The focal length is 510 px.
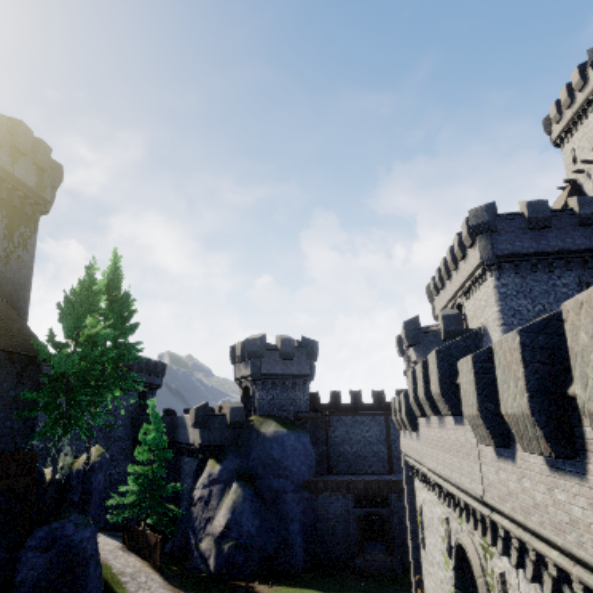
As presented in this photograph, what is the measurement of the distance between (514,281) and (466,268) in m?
5.69

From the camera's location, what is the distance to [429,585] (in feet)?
89.6

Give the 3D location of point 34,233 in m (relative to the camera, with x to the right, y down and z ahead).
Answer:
(-17.84, -4.27, 33.13)

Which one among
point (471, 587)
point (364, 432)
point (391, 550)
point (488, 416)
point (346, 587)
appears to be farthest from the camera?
point (364, 432)

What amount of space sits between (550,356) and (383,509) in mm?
34430

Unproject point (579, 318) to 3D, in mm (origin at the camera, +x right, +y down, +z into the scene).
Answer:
(2985, 221, 5706)

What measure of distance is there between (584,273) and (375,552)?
2399 cm

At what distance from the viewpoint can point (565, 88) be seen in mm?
47188

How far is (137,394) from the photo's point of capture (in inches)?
2252

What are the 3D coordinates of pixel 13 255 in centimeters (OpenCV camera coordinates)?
(-1793, -256, 3082)

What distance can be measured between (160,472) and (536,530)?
34300 mm

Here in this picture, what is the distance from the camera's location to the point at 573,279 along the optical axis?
33357 millimetres

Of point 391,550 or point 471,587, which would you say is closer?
point 471,587

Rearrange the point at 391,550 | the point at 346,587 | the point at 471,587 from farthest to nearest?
the point at 391,550 > the point at 346,587 > the point at 471,587

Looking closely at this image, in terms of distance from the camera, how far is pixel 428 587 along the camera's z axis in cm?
2801

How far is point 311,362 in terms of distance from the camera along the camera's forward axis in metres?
46.8

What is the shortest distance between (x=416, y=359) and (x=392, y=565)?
558 inches

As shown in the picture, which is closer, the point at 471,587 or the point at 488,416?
the point at 488,416

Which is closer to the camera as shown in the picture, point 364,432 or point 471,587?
point 471,587

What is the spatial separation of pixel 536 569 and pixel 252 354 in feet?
115

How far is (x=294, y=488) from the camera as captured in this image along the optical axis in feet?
128

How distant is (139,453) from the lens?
128 ft

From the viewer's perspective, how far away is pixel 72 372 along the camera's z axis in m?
25.2
